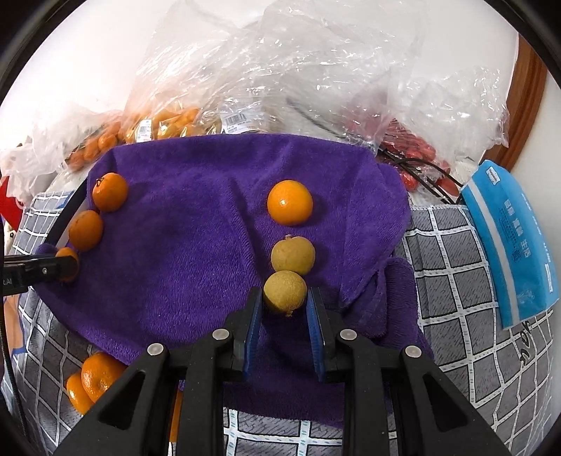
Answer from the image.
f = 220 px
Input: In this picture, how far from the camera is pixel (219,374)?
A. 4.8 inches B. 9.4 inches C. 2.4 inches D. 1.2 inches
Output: C
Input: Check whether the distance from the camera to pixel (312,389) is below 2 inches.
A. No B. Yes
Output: A
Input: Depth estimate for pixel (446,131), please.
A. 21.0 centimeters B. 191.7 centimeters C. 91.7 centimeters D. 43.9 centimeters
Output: A
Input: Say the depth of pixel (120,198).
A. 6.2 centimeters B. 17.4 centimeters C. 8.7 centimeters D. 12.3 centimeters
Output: B
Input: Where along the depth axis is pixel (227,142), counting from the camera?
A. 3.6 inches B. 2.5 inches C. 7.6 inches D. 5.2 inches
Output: C
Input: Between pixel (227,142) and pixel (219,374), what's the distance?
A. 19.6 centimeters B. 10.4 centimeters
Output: A
